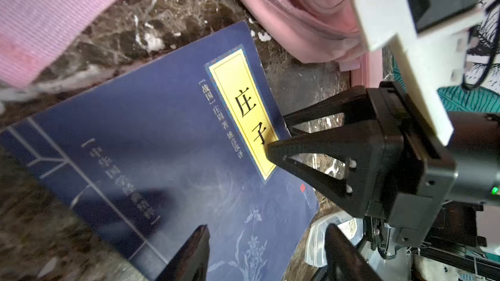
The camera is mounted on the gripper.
If the book near (x=147, y=152) is pushed straight away from the yellow label near (x=230, y=71), which way does the book near (x=147, y=152) slide in the image, left or right? Answer: left
Is the book near (x=147, y=152)'s pixel column index in the image higher than the yellow label near (x=230, y=71)'s? Answer: no
